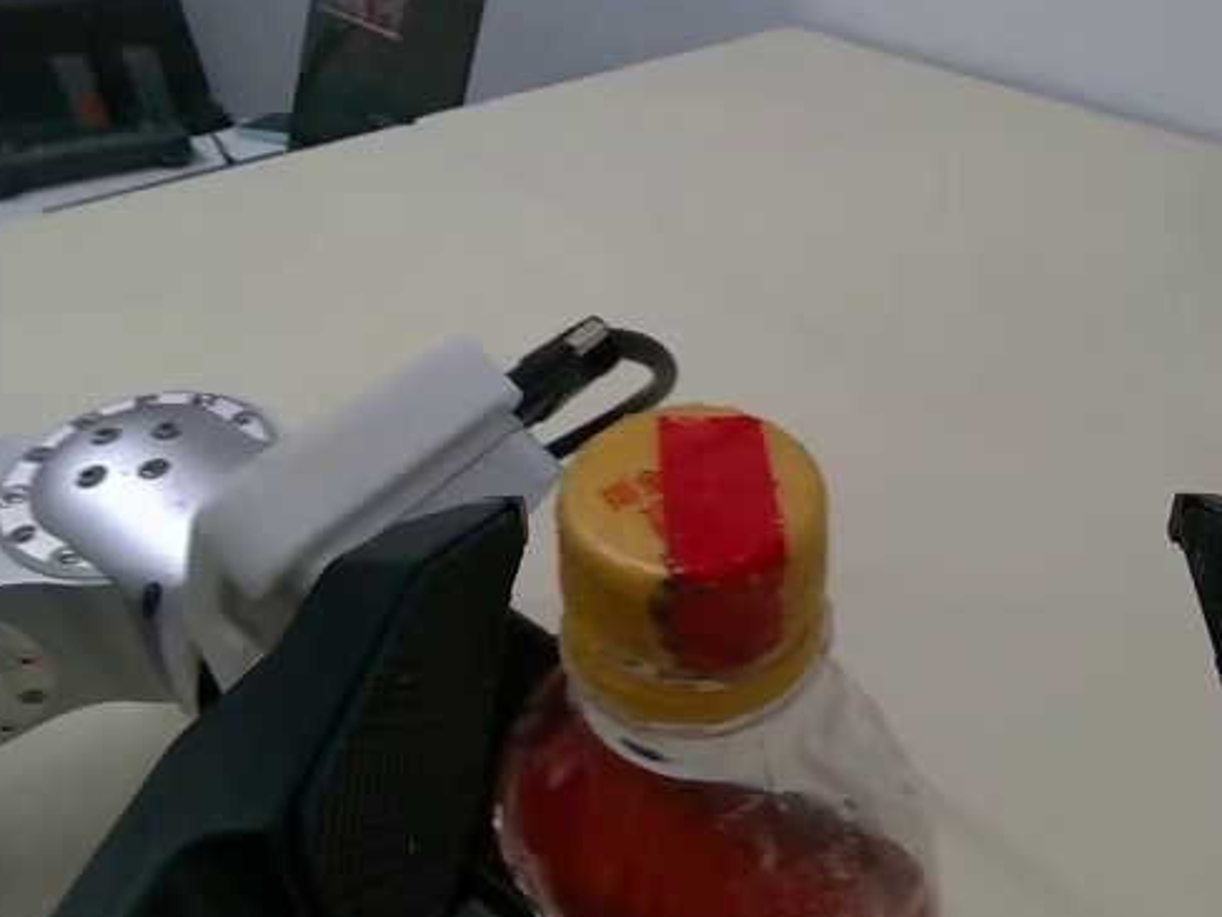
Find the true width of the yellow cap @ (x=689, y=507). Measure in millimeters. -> about 27 millimeters
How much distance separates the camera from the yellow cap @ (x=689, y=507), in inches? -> about 4.0 inches
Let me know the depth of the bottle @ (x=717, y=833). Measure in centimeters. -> about 11.7 centimeters
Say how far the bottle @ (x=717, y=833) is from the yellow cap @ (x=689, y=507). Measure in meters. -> about 0.043 meters
